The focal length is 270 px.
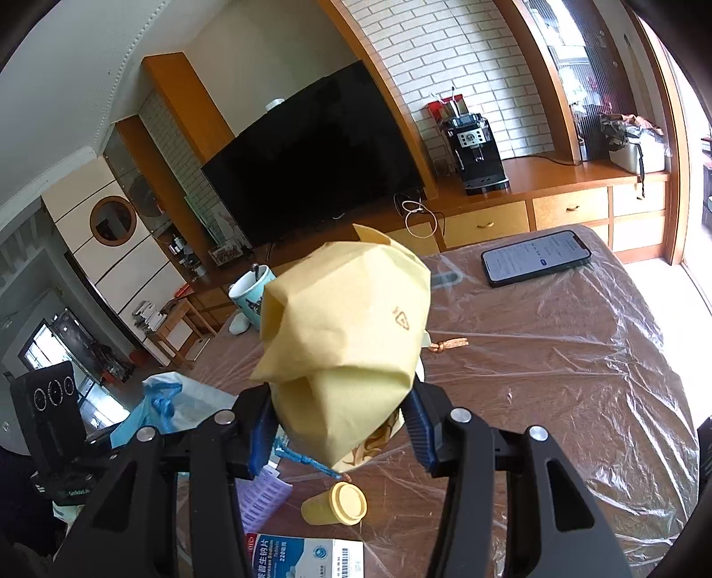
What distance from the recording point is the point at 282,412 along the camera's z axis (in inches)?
3.32

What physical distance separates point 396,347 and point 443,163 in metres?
1.670

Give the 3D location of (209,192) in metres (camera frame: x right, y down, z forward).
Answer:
(-1.188, -0.945, 2.107)

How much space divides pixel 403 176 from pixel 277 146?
0.685 metres

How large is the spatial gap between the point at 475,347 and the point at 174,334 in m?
2.843

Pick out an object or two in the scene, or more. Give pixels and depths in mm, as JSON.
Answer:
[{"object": "crumpled yellow paper bag", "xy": [343, 338], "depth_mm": 76}, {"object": "small yellow capped bottle", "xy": [335, 509], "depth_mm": 148}]

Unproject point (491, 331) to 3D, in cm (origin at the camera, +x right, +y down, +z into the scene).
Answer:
(14.4, 3.2, 23.6)

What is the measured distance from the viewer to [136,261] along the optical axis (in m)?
2.176

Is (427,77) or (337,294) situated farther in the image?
(427,77)

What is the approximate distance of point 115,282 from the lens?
1.949 metres

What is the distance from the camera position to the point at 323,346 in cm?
7.4

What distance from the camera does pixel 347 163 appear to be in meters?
1.273

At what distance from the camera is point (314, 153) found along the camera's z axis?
4.171ft

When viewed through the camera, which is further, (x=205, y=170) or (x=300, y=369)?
(x=205, y=170)

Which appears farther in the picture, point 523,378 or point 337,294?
point 523,378

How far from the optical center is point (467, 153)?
0.993 m

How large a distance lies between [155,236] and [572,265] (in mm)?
3164

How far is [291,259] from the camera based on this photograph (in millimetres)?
1545
